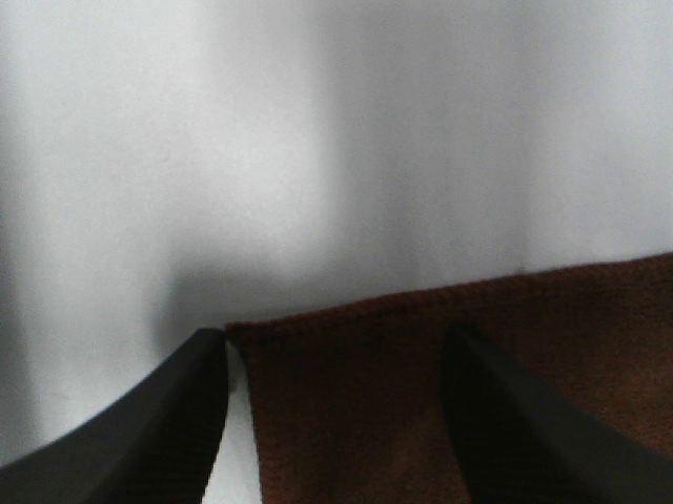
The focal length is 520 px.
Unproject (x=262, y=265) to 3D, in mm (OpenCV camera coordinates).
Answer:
(-18, 9, 129)

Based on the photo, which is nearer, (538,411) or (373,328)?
(538,411)

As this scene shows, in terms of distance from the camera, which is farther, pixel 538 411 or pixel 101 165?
pixel 101 165

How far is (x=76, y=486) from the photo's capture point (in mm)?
61

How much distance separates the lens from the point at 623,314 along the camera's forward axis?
0.425ft

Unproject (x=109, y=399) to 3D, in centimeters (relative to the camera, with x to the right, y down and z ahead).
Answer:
(-5.8, 4.4, 13.5)

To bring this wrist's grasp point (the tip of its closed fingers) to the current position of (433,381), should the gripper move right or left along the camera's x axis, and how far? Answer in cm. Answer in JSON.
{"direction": "right", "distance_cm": 2.5}

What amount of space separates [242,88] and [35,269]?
6.7cm

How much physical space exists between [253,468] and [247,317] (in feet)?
0.135

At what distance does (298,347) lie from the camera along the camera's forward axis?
129 millimetres

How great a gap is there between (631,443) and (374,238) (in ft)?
0.227

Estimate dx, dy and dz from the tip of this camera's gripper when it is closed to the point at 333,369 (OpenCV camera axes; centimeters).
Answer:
(0.0, 0.4, 1.0)

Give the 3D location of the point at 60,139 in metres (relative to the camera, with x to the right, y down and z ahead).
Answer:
(-0.065, -0.021, 0.125)

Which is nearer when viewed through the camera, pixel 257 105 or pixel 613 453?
pixel 613 453

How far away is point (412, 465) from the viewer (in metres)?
0.135

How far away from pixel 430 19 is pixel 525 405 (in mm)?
86

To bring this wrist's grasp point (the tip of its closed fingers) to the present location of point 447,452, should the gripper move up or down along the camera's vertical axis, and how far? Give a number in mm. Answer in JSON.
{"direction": "down", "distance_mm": 26}

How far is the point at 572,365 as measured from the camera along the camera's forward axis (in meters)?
0.132

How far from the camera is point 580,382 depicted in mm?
132

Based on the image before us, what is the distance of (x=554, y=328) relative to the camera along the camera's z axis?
5.12 inches

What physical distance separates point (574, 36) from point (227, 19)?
0.080 meters

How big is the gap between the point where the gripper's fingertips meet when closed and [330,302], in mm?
16

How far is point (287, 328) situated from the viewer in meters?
0.129

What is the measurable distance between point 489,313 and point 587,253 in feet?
0.092

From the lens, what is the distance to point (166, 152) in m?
0.125
